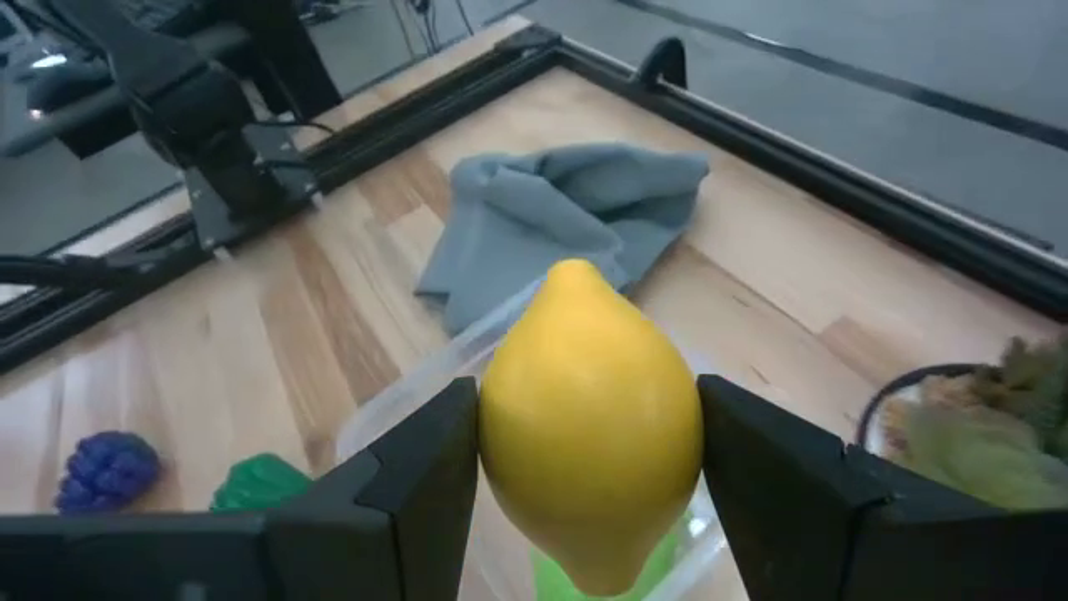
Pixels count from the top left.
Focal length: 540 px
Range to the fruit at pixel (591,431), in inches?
3.5 in
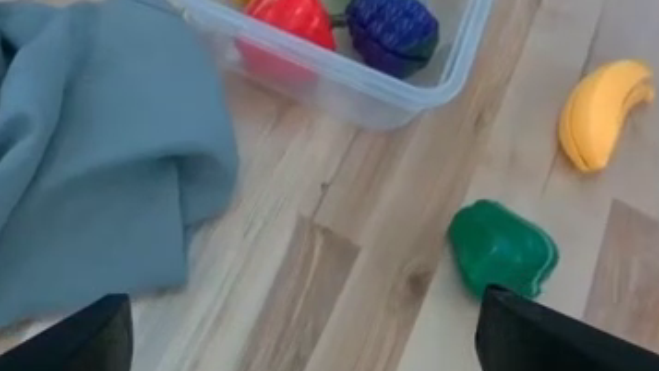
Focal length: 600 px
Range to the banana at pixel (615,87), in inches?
14.9 in
